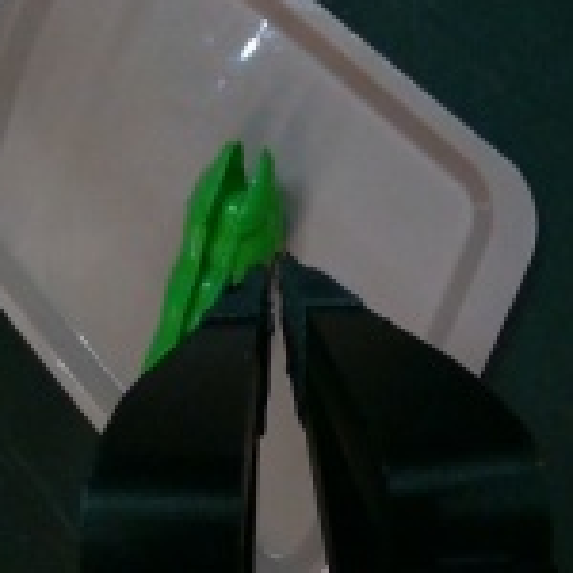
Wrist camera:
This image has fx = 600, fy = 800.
Depth-wise, the point located at <219, 246> or the pink tray located at <101, 59>: which comes first?
the point located at <219, 246>
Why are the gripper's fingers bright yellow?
The gripper's fingers are not yellow; they are black.
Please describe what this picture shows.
The picture shows a dark two-fingered gripper above a pale tray that holds a bright green object, with a dark surface beneath the tray.
Say the depth of the spot at <24, 108>. [cm] Roughly is fine.
26 centimeters
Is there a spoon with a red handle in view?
No, there is no spoon with a red handle in view.
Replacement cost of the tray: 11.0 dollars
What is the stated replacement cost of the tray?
The stated replacement cost of the tray is 11.0 dollars.
